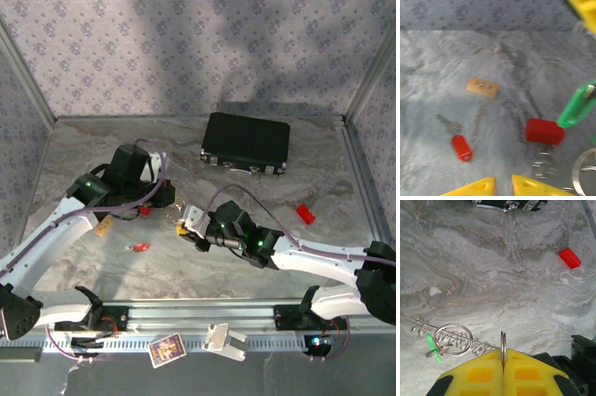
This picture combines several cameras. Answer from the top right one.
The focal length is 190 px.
gripper tip distance to the red key at x=460, y=145	8 inches
axial distance tip to the tan tag at x=483, y=87	12 inches
